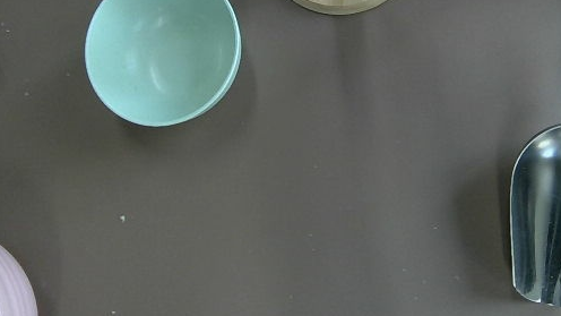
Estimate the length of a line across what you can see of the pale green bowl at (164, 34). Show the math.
Physical span ≈ 13.3 cm
Edges: (87, 71), (237, 21)
Span in pixels = √((237 − 87)² + (71 − 21)²) = 158 px
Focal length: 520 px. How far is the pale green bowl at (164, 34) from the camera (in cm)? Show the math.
Distance from the camera = focal length × physical span / span in pixels = 520 × 13.3 / 158 = 43.8 cm
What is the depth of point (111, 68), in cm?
45.4
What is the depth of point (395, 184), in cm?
44.6
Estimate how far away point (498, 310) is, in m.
0.421
